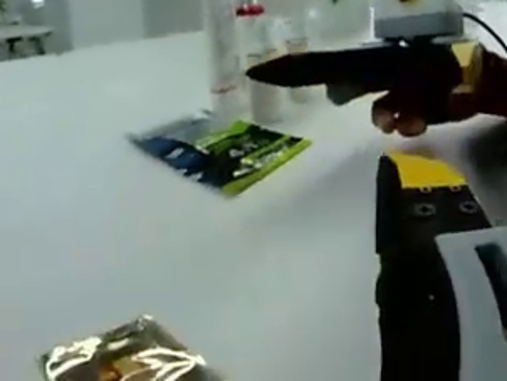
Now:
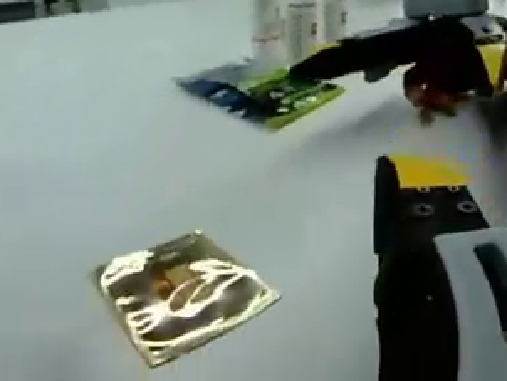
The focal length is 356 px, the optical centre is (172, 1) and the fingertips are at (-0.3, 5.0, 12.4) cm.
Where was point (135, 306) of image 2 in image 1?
out of view
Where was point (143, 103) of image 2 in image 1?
[96, 163]
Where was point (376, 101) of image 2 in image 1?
[345, 152]
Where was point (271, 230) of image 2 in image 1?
[227, 312]
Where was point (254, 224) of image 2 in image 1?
[208, 301]
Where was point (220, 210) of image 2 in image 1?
[171, 287]
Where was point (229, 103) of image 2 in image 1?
[185, 165]
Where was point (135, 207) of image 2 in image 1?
[82, 287]
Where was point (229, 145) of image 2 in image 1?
[183, 211]
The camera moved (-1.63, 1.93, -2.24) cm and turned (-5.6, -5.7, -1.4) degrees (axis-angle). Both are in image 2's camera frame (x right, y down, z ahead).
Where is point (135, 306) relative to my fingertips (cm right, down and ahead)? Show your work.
In image 1: out of view, so can't triangulate
Depth ≈ 10.9 cm
Right of the camera ≈ -1.6 cm
Down from the camera ≈ 12.9 cm
From the fingertips = (right, down, depth) - fingertips = (-1.6, 12.9, 10.9) - (-0.3, 5.0, 12.4) = (-1.3, 7.9, -1.5) cm
Between the fingers? no
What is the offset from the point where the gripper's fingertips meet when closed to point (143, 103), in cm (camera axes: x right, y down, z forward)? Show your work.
In image 1: (96, 163)
Lens distortion: too large to triangulate
Depth ≈ 35.6 cm
Right of the camera ≈ -3.0 cm
Down from the camera ≈ 10.5 cm
From the fingertips = (right, down, depth) - fingertips = (-3.0, 10.5, 35.6) - (-0.3, 5.0, 12.4) = (-2.7, 5.5, 23.2) cm
Between the fingers? no
